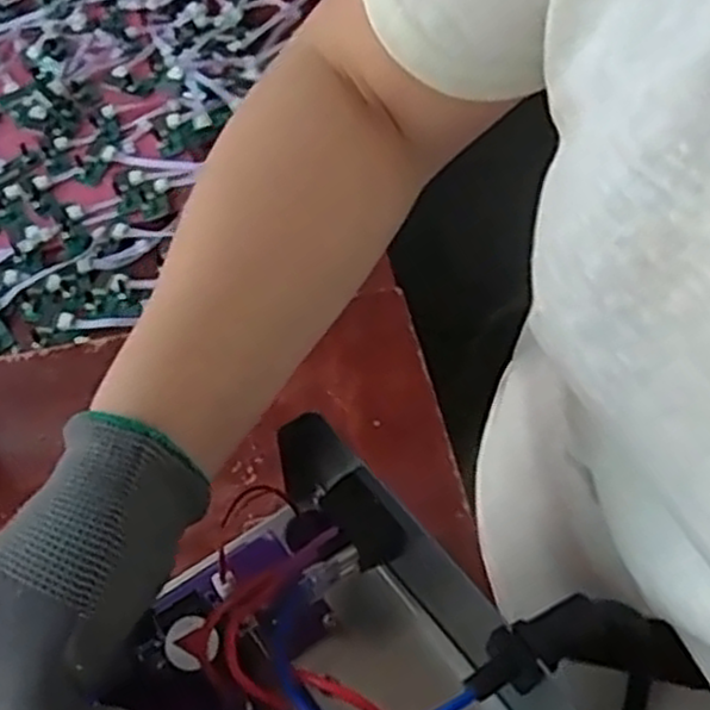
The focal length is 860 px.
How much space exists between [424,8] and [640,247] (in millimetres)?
118

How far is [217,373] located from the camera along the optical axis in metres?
0.294

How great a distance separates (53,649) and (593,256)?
185mm

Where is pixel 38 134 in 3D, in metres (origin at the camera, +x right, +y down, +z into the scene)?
(-0.330, -0.227, 0.869)

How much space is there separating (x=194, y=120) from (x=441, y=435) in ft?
1.572

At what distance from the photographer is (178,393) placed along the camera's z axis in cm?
28.4

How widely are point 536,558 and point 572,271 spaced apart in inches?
8.04

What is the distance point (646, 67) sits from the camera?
23.2 centimetres

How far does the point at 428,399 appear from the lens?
56.9 centimetres

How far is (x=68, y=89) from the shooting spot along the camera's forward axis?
0.904 m

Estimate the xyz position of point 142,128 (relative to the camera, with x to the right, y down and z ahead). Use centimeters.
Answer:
(-22.1, -23.0, 87.5)

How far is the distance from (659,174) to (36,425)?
45.9 centimetres

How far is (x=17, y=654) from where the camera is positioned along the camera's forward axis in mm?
230

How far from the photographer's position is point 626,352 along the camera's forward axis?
0.809 feet

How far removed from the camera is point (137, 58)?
944 mm

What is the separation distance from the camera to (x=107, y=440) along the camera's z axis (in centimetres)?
25.9

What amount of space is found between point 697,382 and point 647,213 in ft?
0.146

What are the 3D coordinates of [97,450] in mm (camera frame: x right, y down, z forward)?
(-80, 30, 257)
